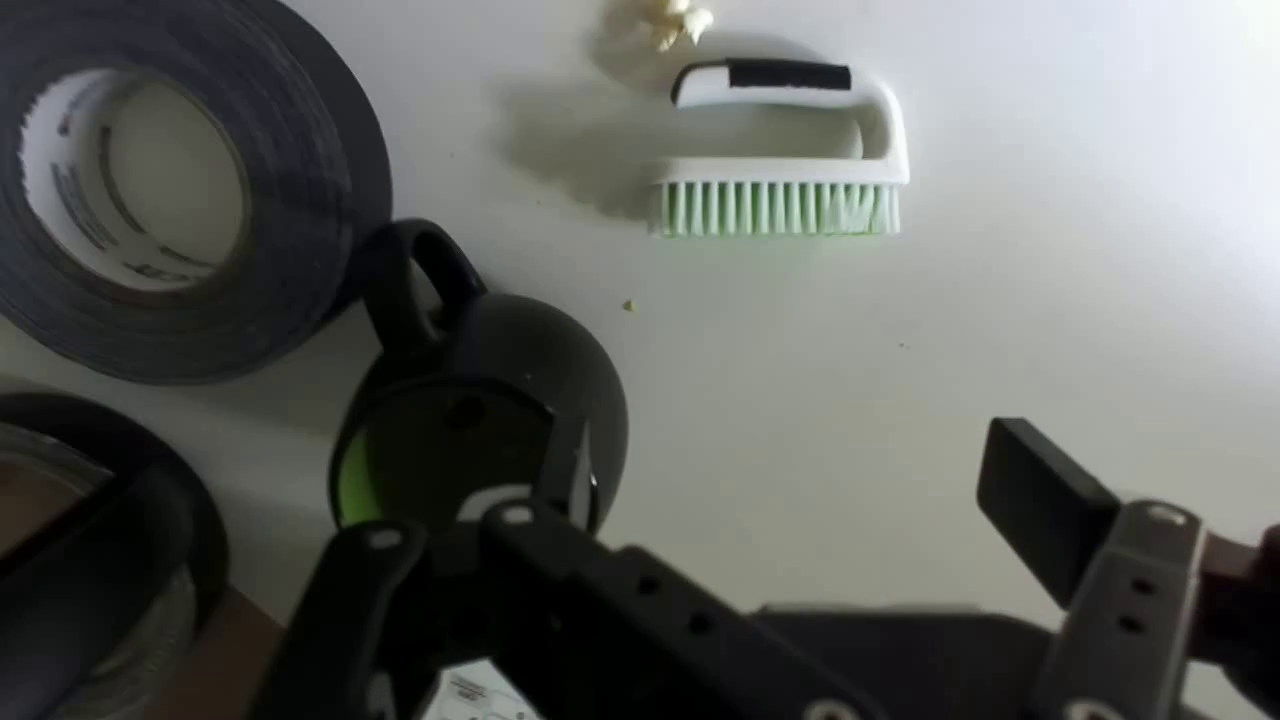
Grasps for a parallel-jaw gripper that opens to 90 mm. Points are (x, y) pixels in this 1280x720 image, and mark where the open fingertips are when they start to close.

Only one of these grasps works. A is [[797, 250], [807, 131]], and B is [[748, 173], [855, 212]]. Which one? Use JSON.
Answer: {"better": "A", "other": "too_narrow"}

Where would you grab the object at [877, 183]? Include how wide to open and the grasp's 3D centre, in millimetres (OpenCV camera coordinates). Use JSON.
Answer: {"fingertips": [[769, 253], [775, 128]], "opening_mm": 51, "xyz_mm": [54, -71, 306]}

